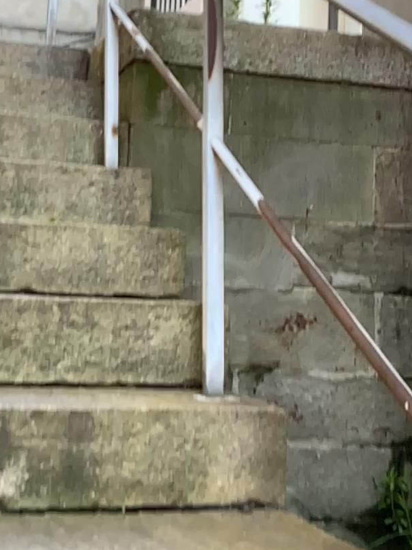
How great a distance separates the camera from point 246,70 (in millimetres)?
3264

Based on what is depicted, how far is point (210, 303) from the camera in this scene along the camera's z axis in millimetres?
2011

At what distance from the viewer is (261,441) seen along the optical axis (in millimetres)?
1921

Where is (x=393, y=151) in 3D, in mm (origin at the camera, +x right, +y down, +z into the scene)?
(584, -385, 3352)

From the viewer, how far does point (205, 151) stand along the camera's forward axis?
6.44 feet

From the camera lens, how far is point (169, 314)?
2234 millimetres

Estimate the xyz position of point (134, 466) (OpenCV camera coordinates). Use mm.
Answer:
(-118, 313, 1818)

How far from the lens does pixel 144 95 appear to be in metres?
3.33

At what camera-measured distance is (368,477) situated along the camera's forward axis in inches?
128

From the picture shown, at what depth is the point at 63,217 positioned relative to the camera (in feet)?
8.52

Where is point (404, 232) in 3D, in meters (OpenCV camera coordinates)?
(0.61, -0.13, 3.35)

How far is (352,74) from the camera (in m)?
3.35
